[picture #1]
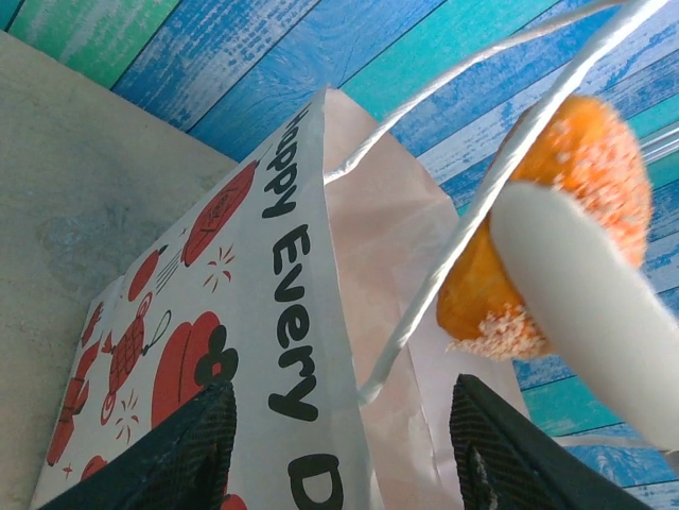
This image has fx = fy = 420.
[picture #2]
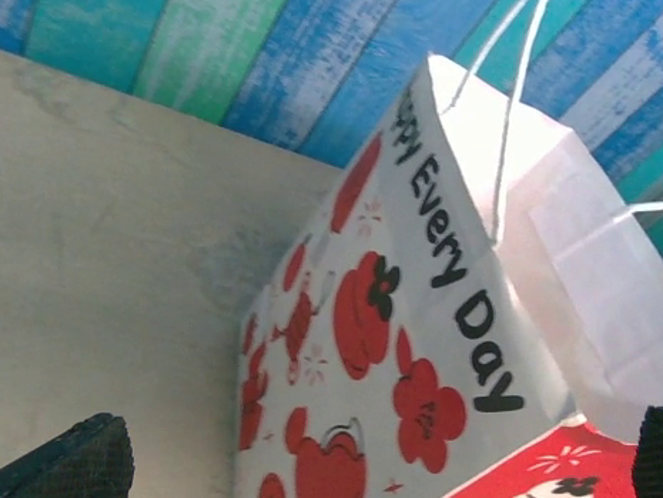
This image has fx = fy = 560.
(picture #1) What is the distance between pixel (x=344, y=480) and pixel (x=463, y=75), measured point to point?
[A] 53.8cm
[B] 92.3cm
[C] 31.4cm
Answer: A
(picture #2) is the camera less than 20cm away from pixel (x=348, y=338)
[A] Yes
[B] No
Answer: B
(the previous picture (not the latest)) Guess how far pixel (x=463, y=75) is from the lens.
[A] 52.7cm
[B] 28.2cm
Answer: A
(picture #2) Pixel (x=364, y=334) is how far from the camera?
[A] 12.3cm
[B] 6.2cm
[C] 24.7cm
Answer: C
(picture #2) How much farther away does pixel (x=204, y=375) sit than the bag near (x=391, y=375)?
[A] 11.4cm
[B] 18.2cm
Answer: B
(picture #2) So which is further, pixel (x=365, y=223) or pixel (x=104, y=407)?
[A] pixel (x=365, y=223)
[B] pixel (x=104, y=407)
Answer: B
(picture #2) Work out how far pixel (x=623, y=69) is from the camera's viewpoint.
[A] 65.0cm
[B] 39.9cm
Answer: A
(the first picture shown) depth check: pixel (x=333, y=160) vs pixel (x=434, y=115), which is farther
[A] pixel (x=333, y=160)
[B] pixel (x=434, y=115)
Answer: B
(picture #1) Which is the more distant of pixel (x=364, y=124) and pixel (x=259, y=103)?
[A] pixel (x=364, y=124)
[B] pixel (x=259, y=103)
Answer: B
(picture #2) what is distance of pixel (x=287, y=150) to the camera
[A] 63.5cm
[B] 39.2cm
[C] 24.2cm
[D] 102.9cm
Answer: A
